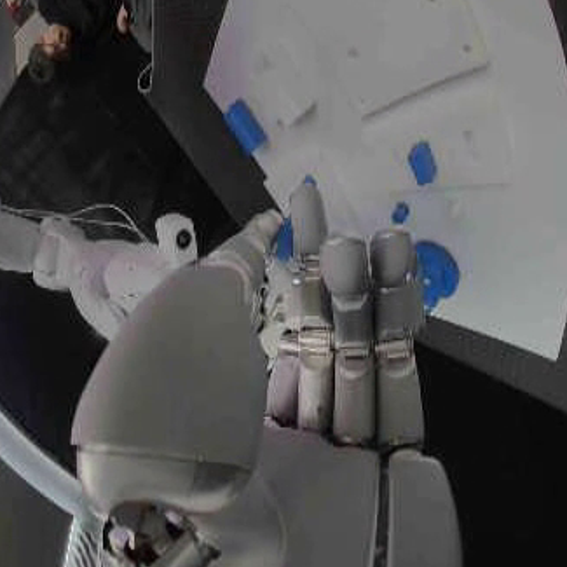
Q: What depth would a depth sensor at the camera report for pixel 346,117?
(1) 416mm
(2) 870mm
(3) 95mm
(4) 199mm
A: 4
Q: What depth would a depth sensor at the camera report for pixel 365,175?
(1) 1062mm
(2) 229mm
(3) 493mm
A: 2
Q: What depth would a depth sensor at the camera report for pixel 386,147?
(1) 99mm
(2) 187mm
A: 2
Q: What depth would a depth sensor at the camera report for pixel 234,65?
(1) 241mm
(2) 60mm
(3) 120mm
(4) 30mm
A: 1
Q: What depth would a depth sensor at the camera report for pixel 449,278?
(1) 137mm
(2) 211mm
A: 2
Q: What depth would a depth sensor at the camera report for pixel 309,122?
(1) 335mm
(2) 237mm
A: 2
